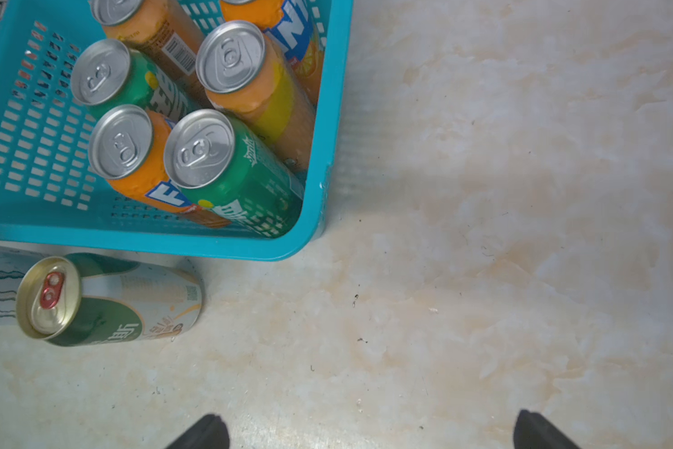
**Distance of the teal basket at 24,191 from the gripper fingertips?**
40.9 centimeters

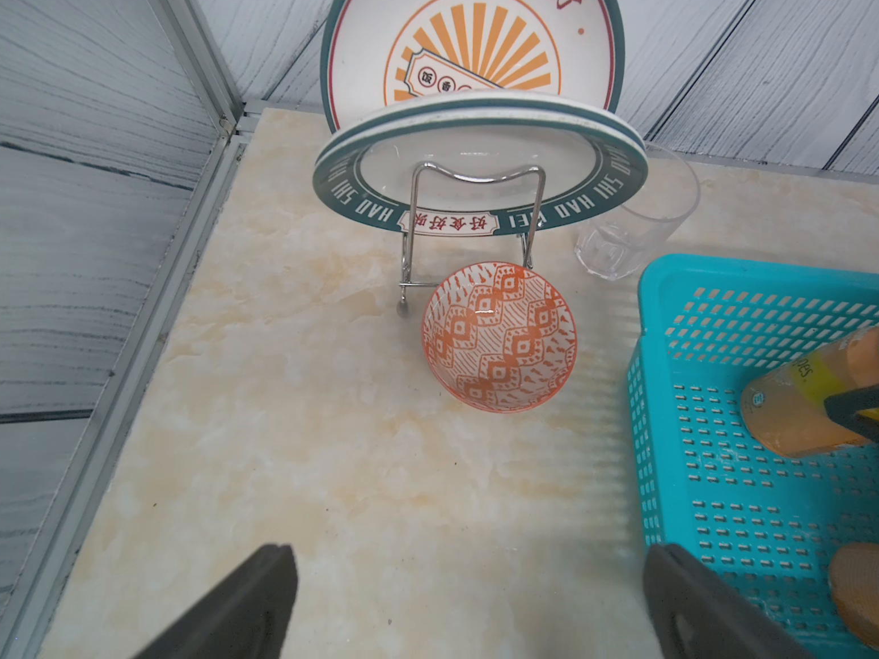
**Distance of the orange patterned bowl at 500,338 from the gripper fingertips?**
24.0 centimeters

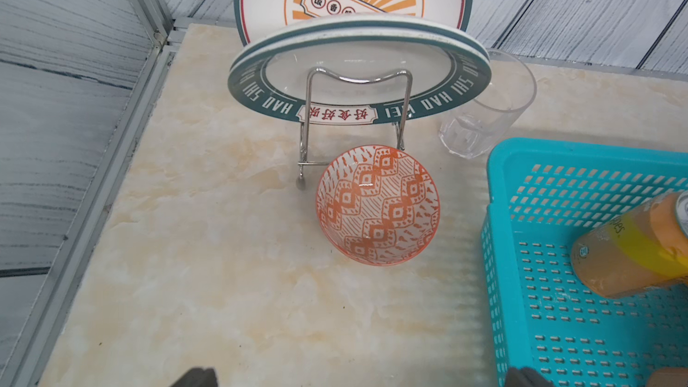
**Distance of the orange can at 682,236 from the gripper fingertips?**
27.8 centimeters

